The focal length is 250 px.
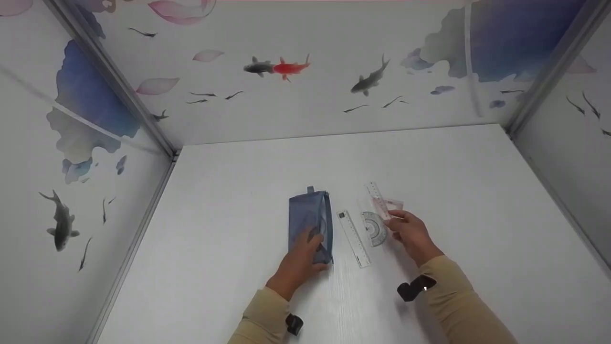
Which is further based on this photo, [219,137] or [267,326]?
[219,137]

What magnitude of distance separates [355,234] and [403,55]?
1.620 feet

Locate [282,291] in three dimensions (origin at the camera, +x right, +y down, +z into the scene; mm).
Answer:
(-35, 226, 476)

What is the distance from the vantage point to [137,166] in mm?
821

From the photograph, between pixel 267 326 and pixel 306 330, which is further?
pixel 306 330

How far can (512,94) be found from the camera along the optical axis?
0.766 meters

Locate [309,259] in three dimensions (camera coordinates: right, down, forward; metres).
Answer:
(0.018, 0.182, 0.526)

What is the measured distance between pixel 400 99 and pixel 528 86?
0.364m

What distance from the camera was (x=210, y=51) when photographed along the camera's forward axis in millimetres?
689

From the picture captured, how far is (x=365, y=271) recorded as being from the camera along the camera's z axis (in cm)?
59.5

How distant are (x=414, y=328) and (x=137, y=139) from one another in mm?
923

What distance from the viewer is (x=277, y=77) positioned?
0.743 m

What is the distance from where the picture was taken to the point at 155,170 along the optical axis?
0.912 meters

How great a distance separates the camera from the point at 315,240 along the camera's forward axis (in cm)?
54.9

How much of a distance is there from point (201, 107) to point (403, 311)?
80.0 centimetres

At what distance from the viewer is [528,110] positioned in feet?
2.554

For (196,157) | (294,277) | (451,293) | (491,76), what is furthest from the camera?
(196,157)

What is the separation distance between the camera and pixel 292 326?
1.558 feet

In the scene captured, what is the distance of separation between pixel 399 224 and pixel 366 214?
14.5 centimetres

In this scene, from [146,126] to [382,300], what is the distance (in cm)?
87.4

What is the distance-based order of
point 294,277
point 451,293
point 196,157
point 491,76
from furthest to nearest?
point 196,157 → point 491,76 → point 294,277 → point 451,293

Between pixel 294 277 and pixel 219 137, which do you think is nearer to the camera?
pixel 294 277

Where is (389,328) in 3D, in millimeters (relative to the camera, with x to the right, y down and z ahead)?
(182, 320, 517)
